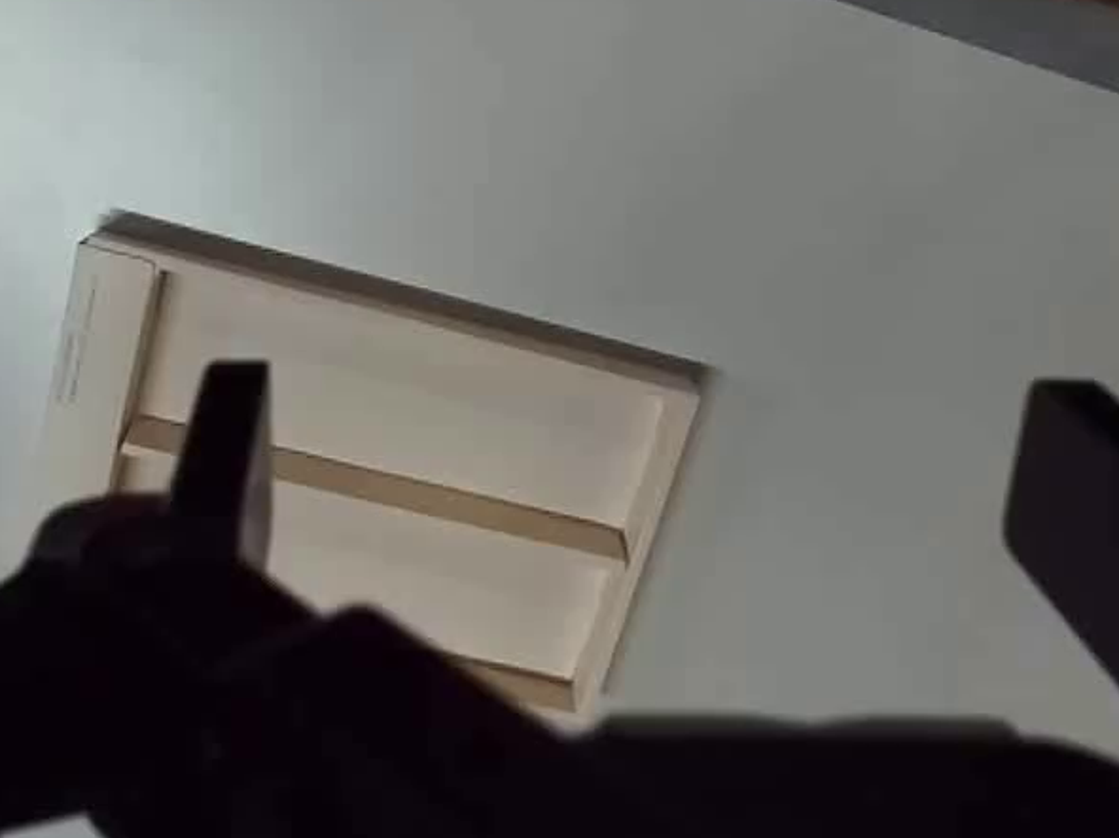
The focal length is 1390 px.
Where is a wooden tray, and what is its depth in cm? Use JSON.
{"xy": [479, 432], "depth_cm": 65.6}
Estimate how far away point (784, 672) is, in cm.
70.2
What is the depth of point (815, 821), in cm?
8.8
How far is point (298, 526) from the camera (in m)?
0.667
